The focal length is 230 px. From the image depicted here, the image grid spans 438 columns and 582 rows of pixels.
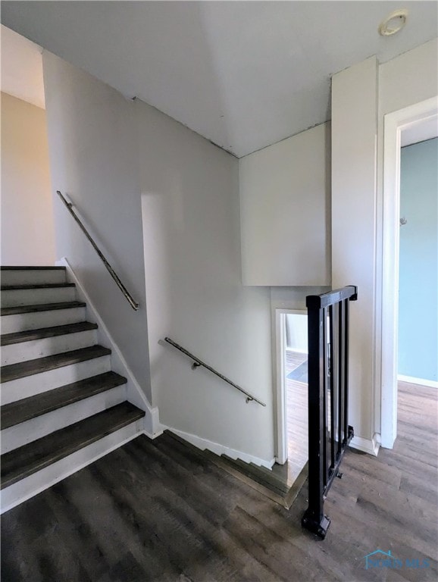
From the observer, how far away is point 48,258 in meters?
3.38

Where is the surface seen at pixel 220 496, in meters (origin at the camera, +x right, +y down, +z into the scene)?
(0.01, 1.03, 1.18)

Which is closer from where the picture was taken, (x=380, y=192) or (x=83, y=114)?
(x=380, y=192)

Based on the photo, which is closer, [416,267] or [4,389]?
[4,389]

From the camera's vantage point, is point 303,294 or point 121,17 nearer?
point 121,17

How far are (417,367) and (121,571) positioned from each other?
2.69 metres

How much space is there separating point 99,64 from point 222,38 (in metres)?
0.70

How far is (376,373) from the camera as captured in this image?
53.7 inches

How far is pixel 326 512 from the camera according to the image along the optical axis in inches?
40.1

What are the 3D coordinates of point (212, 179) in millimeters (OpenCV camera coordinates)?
(-59, -1011, 2131)

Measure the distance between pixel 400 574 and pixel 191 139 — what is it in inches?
105

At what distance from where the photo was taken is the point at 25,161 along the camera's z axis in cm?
314

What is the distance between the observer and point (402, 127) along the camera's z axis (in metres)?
1.29

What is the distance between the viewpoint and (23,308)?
74.3 inches

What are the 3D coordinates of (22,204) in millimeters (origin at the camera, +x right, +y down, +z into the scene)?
(-2630, -1160, 3129)

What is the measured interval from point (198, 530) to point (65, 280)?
94.1 inches

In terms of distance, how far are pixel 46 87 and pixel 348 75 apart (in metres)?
2.95

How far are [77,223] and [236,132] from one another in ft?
5.37

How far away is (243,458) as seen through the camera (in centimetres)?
255

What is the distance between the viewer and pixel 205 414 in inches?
84.4

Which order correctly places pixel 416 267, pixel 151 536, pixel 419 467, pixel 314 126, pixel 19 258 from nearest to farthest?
pixel 151 536 → pixel 419 467 → pixel 314 126 → pixel 416 267 → pixel 19 258

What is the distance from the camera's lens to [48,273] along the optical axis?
2350mm

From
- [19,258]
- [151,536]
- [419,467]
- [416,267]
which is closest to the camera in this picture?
[151,536]
